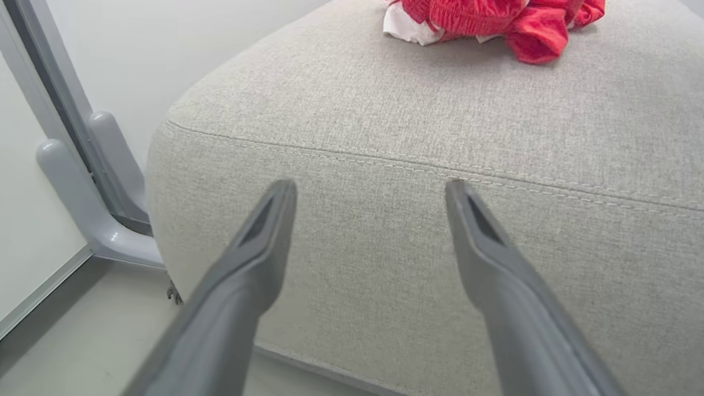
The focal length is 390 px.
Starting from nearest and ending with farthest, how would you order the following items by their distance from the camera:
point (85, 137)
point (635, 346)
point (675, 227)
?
point (675, 227), point (635, 346), point (85, 137)

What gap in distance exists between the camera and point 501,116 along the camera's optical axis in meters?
0.242

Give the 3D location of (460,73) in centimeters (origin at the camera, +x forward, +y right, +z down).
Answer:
(28.0, 8.2, -9.4)

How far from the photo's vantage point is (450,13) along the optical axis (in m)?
0.251

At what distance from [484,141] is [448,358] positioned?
0.161m

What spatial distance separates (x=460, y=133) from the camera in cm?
24.1

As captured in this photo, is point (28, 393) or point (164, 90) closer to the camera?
point (28, 393)

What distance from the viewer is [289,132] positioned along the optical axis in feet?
0.917

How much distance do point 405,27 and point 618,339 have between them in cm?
28.2

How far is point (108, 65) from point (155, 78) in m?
0.084

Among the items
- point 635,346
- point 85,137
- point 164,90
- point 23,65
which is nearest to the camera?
point 635,346

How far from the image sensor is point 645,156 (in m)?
0.207

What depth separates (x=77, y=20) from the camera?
506mm

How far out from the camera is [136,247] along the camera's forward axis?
59.2cm

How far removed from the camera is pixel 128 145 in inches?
24.28

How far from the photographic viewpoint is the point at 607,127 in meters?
0.222

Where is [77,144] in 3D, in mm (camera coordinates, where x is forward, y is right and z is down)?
(556, -380, -74)

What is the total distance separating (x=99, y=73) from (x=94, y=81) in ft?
0.041

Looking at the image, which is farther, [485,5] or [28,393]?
[28,393]

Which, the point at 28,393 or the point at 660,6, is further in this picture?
the point at 28,393

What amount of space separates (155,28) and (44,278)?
1.298 ft

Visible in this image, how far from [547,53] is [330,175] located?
183 millimetres

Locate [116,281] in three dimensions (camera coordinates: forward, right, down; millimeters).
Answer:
(634, -363, 128)
